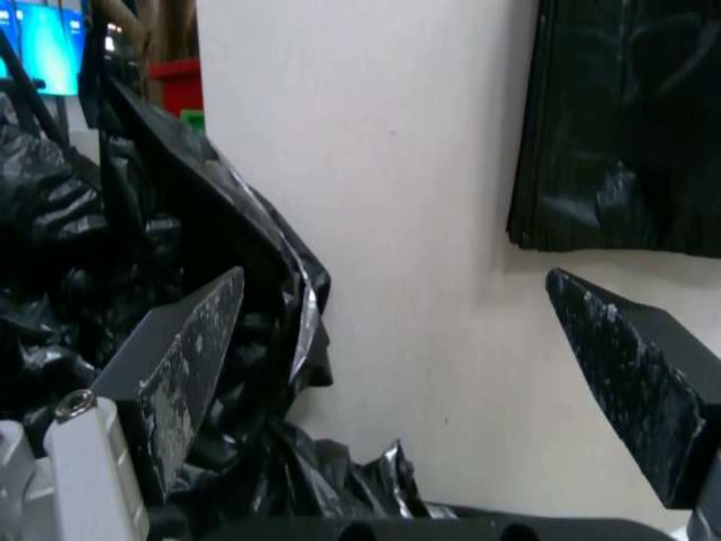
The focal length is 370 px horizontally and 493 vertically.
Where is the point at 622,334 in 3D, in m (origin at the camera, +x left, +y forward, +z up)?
(-0.065, 0.092, -0.012)

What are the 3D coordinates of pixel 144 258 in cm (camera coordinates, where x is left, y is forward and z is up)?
(23.9, 39.8, 1.1)

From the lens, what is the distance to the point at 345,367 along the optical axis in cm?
58.2

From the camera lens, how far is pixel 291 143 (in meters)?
0.52

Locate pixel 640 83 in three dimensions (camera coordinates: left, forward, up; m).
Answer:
(-0.309, 0.405, 0.158)

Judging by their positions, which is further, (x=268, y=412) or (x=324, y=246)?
(x=324, y=246)

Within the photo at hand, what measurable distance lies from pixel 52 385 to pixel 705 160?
29.66 inches

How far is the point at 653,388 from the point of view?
82mm

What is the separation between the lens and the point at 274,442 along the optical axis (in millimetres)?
402

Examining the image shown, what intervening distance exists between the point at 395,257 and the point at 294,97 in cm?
22.0

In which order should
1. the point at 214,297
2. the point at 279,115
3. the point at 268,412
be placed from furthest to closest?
1. the point at 279,115
2. the point at 268,412
3. the point at 214,297

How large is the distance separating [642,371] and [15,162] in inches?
27.68

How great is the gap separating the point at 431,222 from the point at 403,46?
177 millimetres

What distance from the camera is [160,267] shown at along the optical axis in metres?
0.40

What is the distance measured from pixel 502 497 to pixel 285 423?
371 mm

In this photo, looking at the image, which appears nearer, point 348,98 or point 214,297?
point 214,297

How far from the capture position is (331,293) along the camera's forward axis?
560 mm

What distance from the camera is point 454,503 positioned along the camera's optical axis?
0.60 meters

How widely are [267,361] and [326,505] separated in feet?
0.42

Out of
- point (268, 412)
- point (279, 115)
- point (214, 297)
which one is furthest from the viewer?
point (279, 115)

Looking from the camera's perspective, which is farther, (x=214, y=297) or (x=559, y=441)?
(x=559, y=441)

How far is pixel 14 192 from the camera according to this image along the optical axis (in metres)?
0.50

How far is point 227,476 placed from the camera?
0.42 m
